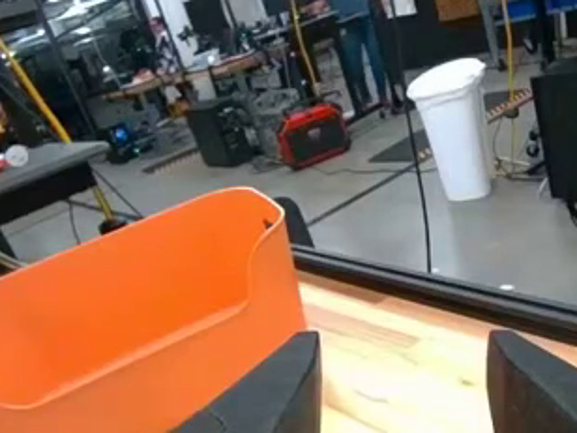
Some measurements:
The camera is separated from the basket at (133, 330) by 59 centimeters.
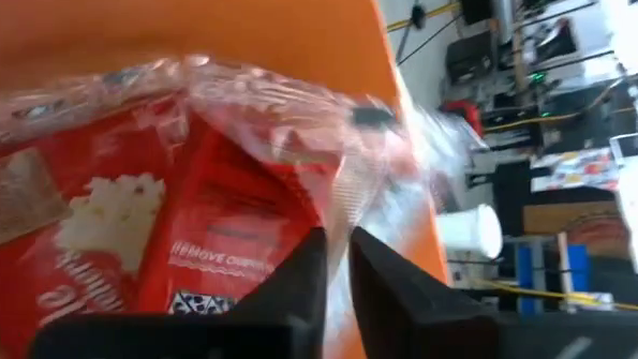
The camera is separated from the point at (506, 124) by 409 centimeters.
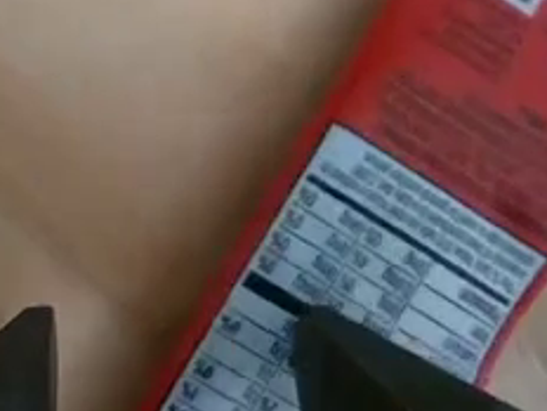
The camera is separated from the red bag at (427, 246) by 11 centimeters.
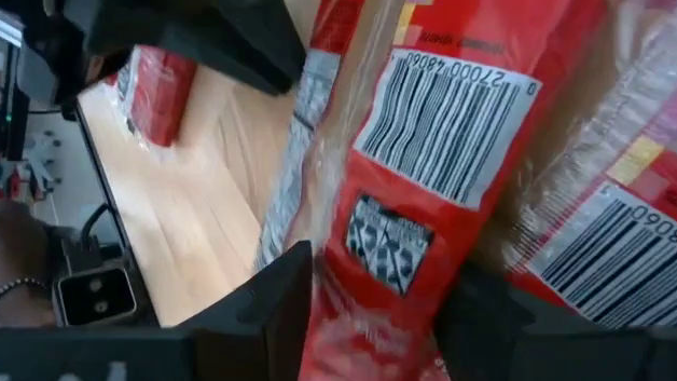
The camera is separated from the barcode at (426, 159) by 8 centimeters.
